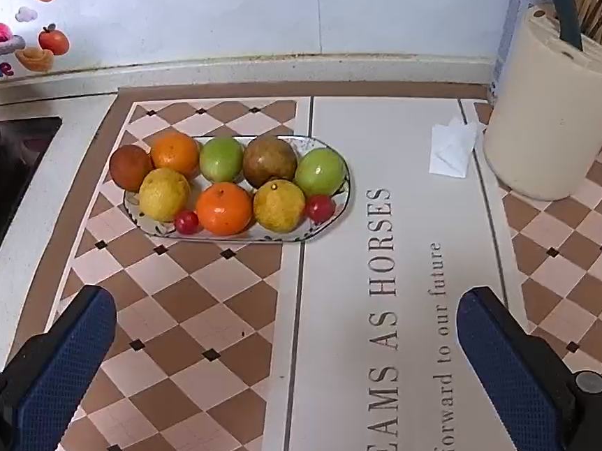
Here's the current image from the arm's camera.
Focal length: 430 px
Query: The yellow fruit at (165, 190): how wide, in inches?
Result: 2.1 inches
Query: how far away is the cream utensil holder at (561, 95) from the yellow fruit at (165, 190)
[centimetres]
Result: 44.1 centimetres
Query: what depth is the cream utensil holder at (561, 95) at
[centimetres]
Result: 37.8 centimetres
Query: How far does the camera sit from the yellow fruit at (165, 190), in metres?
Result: 0.468 metres
